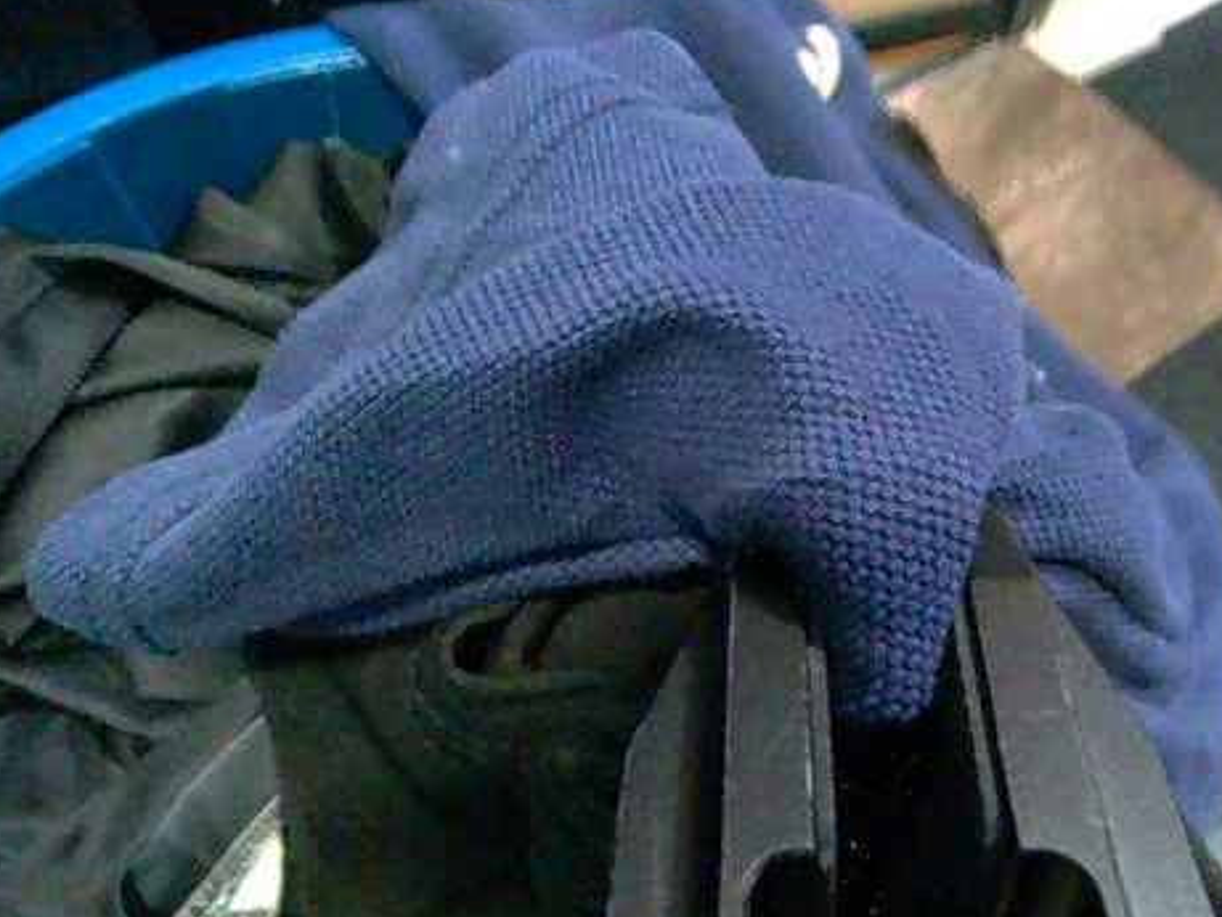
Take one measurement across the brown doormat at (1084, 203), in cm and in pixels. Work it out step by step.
Actual span ≈ 34.7 cm
Opposite edges: (947, 67), (1208, 327)
Span in the image = √((1208 - 947)² + (327 - 67)²) = 368 px
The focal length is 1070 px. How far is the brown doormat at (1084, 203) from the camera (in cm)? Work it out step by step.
Depth = focal length · actual span / span in the image = 1070 · 34.7 / 368 = 100.9 cm
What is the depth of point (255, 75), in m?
0.279
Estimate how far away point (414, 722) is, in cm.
11.0
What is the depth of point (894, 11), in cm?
98.2
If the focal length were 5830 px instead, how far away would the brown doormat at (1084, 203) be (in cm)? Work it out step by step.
Depth = focal length · actual span / span in the image = 5830 · 34.7 / 368 = 549.7 cm
